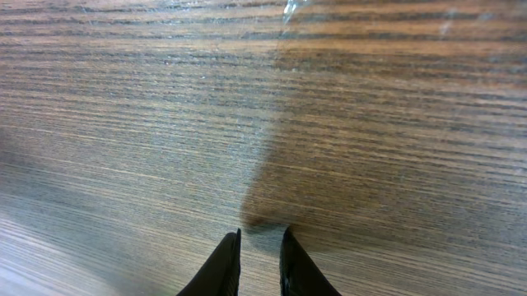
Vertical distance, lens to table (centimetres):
5.7
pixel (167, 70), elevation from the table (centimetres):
0.0
